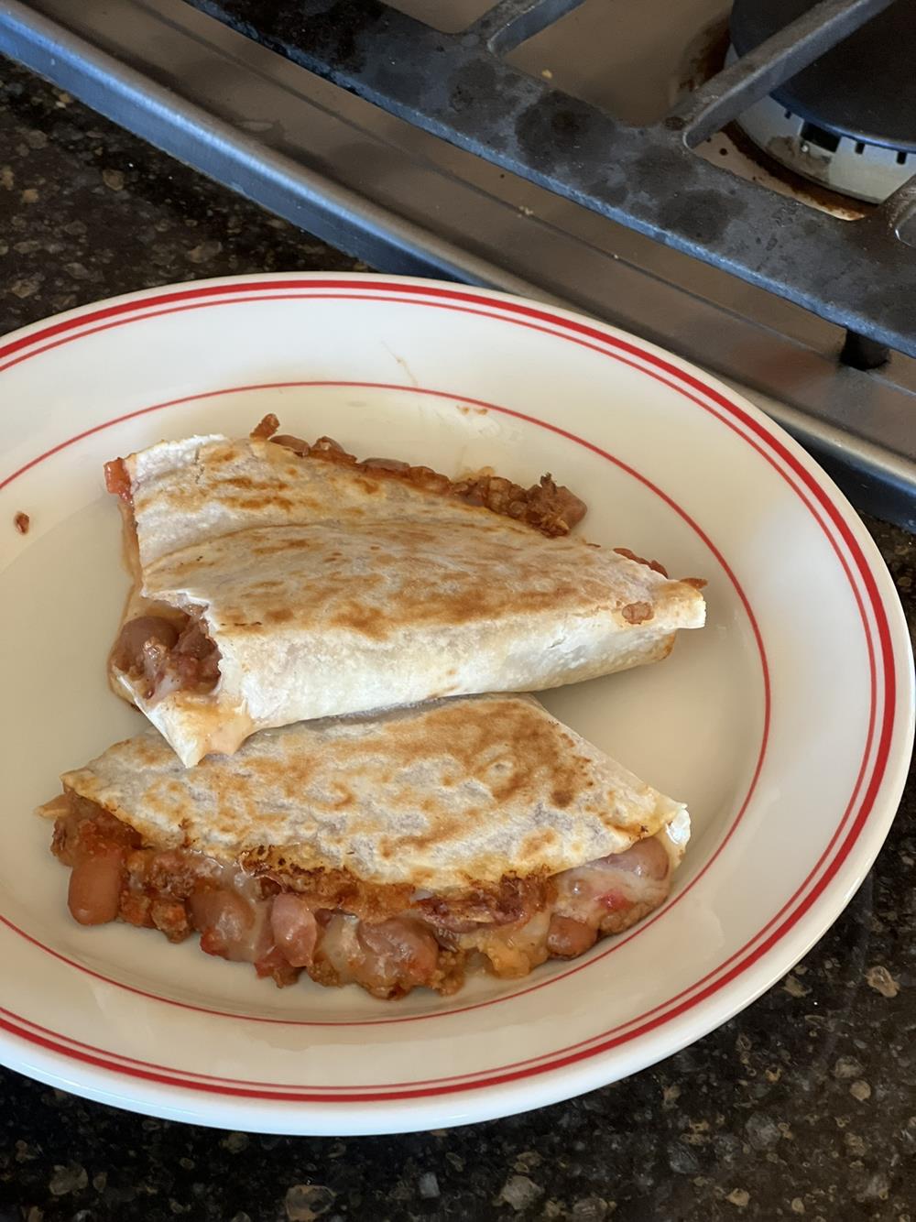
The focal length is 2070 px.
Q: Checking: how far is the folded quesadilla half at 376,842 from the toasted tortilla at 394,798? No need to be exact.
A: About 12 millimetres apart.
Q: Along the viewing direction, how far away is the folded quesadilla half at 376,842? No need to be exact.
A: Its depth is about 488 millimetres.
Q: Longest side of the toasted tortilla at 394,798 — how long? No need to be exact.
A: I'd guess 148 millimetres.
Q: How long is the folded quesadilla half at 376,842? No need to be exact.
A: 149 millimetres or so.
